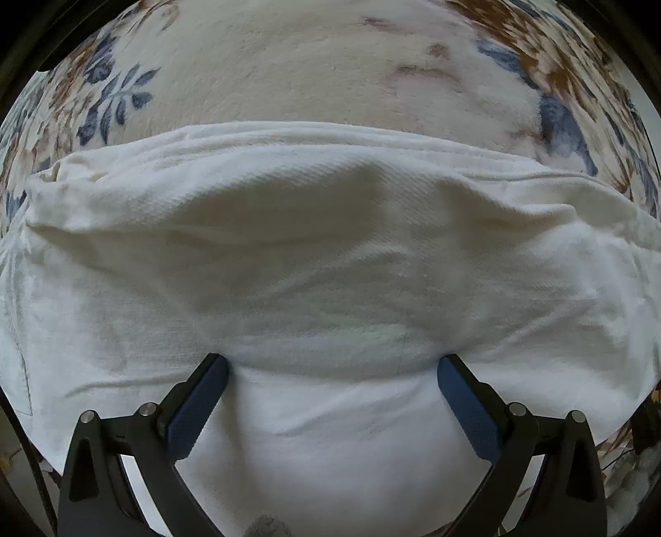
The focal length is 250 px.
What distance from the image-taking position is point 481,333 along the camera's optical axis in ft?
0.325

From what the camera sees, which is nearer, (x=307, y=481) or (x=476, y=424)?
(x=476, y=424)

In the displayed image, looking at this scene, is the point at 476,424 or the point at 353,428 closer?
the point at 476,424

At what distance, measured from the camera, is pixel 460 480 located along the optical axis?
3.88 inches

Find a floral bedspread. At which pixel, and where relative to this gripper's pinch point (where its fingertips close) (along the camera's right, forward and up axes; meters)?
[289, 74], offset (-0.019, -0.046, 0.126)

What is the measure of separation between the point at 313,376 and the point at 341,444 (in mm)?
38

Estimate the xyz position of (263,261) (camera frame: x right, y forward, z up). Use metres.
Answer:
(-0.024, 0.086, 0.006)

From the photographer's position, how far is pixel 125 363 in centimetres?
9.8

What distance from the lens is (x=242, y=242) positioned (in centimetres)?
8.3

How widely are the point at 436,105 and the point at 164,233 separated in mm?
126

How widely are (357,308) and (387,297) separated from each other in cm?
1.2

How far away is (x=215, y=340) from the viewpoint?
98 millimetres

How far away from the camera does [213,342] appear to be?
0.098 metres

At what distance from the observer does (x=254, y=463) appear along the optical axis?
0.328ft

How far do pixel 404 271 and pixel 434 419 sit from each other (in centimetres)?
7.6

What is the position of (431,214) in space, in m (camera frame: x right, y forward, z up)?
(0.033, 0.079, 0.022)

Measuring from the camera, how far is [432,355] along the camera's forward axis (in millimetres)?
102
